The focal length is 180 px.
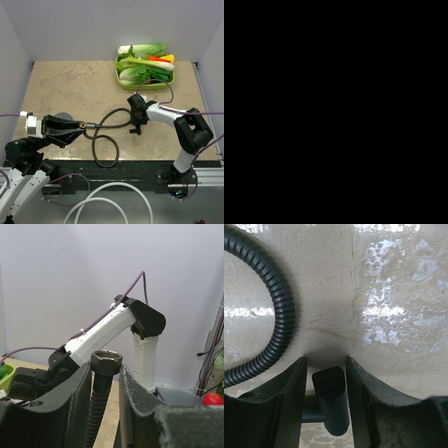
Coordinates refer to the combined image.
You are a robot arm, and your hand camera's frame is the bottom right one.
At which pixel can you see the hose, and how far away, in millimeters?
(279, 317), 123 millimeters

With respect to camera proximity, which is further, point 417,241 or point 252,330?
point 252,330

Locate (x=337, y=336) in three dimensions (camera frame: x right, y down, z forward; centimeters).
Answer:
(0.1, 0.1, 14.1)

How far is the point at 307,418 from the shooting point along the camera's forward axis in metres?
0.15

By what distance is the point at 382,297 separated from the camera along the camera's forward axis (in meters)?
0.13

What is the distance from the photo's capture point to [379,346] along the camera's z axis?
145 millimetres

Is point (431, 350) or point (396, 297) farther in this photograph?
point (431, 350)

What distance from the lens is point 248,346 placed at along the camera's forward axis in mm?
141

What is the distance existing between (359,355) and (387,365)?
1.02 inches

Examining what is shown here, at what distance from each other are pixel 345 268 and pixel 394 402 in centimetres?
9.7

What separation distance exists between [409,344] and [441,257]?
6.3 centimetres

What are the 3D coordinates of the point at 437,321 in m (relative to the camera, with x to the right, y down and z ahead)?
(0.075, -0.011, 0.138)

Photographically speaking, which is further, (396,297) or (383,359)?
(383,359)

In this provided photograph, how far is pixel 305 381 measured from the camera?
0.13 meters

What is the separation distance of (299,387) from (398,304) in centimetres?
8.7

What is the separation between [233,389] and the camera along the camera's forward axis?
0.529 ft

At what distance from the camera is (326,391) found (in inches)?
5.33

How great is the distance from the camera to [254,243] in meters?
0.11

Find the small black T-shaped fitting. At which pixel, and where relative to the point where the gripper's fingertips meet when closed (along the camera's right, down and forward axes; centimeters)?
[331, 396], offset (0.5, 2.5, -1.4)
